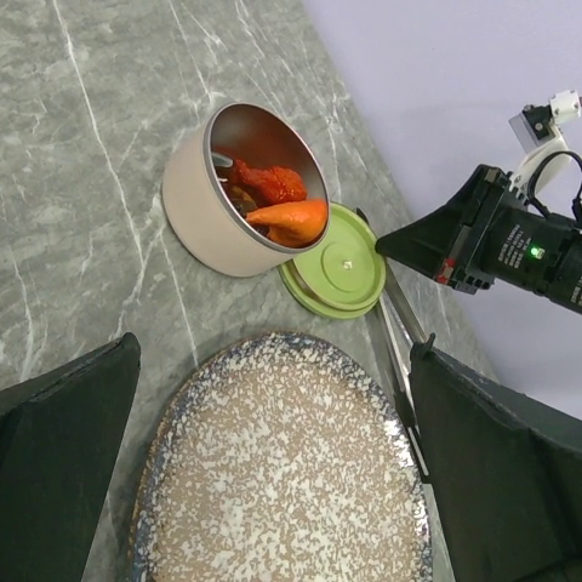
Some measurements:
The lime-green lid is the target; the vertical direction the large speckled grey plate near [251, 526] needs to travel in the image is up.
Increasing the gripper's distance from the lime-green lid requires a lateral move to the left.
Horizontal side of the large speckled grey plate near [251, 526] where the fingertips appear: right
